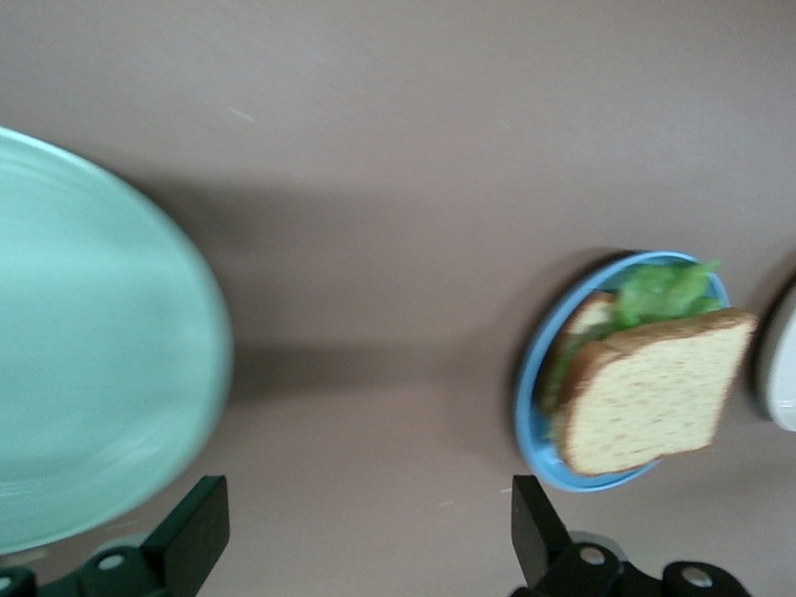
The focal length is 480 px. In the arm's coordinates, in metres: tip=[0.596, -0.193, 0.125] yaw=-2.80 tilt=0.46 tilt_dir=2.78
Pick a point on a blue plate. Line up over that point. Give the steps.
Blue plate: at (531, 425)
Going straight down, the gripper lands at: (301, 333)
Offset right in the picture ≈ 0.155 m
Offset up in the picture ≈ -0.096 m
Picture right, in the arm's axes = (cos(yaw), sin(yaw)) = (cos(-2.80), sin(-2.80)) = (-0.942, -0.335)
Picture up, in the arm's axes = (-sin(yaw), cos(yaw)) = (0.335, -0.942)
Move = offset right * picture right + offset up * picture up = 0.155 * (-0.942, -0.335) + (-0.096) * (0.335, -0.942) = (-0.178, 0.039) m
Goal = tip + move = (0.596, -0.193) + (-0.178, 0.039) = (0.418, -0.154) m
Distance to move = sqrt((-0.178)^2 + 0.039^2) = 0.182 m
Already lined up (within 0.02 m)? 0.182 >= 0.02, so no
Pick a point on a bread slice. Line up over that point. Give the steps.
Bread slice: at (644, 391)
Going straight down, the gripper lands at: (301, 333)
Offset right in the picture ≈ 0.211 m
Offset up in the picture ≈ -0.057 m
Picture right, in the arm's axes = (cos(yaw), sin(yaw)) = (cos(-2.80), sin(-2.80)) = (-0.942, -0.335)
Picture up, in the arm's axes = (-sin(yaw), cos(yaw)) = (0.335, -0.942)
Move = offset right * picture right + offset up * picture up = 0.211 * (-0.942, -0.335) + (-0.057) * (0.335, -0.942) = (-0.218, -0.017) m
Goal = tip + move = (0.596, -0.193) + (-0.218, -0.017) = (0.378, -0.210) m
Distance to move = sqrt((-0.218)^2 + (-0.017)^2) = 0.219 m
Already lined up (within 0.02 m)? 0.219 >= 0.02, so no
